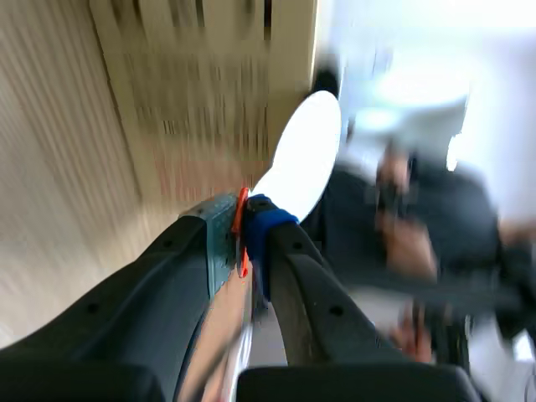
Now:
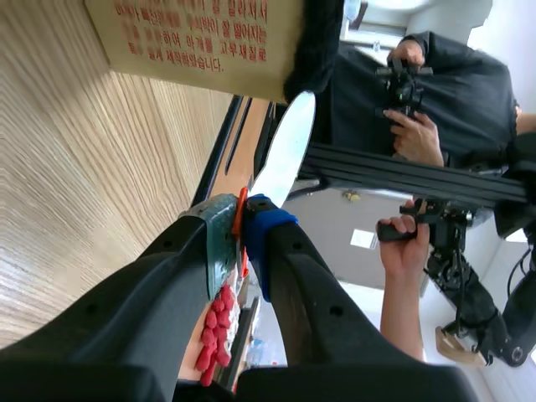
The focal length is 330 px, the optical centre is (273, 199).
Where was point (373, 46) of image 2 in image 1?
[361, 158]
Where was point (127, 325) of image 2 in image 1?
on the gripper
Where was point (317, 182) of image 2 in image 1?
hidden
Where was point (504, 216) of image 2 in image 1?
[505, 320]
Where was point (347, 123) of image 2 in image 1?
[341, 229]
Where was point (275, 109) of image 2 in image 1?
hidden
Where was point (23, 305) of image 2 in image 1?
out of view
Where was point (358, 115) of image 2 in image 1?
[351, 222]
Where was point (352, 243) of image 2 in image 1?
hidden
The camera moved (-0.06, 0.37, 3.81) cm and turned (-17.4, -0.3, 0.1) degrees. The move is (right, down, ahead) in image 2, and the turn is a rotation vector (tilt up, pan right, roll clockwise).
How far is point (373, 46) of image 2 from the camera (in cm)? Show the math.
In image 1: (361, 158)
Lens distortion: small
With the camera's turn undone = (361, 158) rotated by (17.4, 0.3, -0.1) degrees = (371, 48)
Disparity in x = 371 - 373 = -2 px, too small to triangulate
Depth by eye: about 163.4 cm
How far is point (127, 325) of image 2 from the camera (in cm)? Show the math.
In image 1: it moves with the camera, so can't triangulate
Depth by eye: about 5.8 cm
